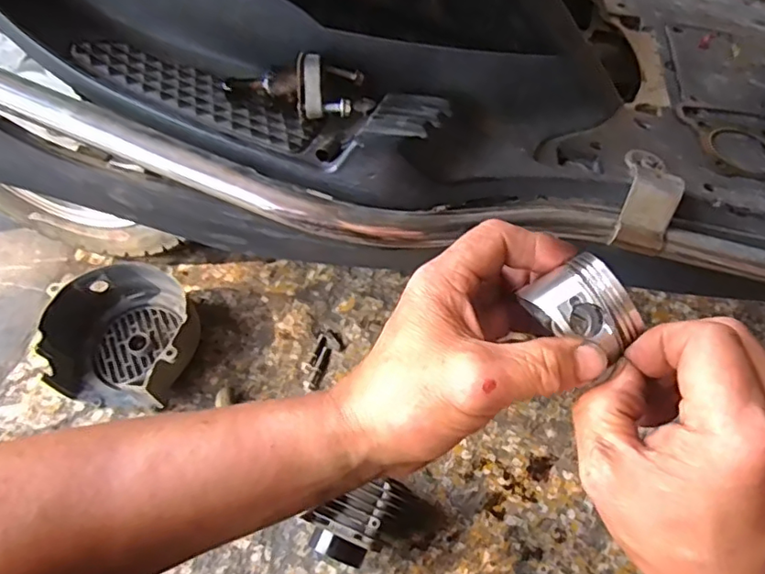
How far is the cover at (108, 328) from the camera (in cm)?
71.5
